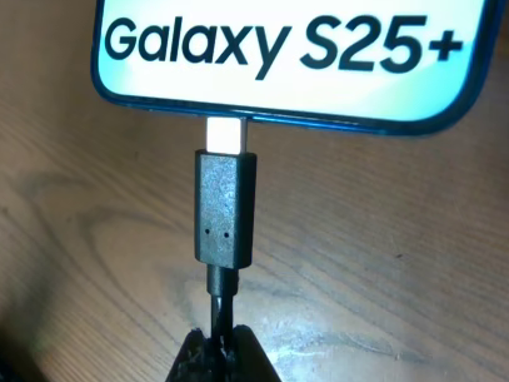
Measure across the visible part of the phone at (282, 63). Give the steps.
True size ≈ 7.5 cm
Endpoints: (93, 63), (489, 63)
Size in the image = 489 - 93 = 396 px
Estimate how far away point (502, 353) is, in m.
0.22
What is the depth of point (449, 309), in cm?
23.3
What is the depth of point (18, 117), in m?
0.44
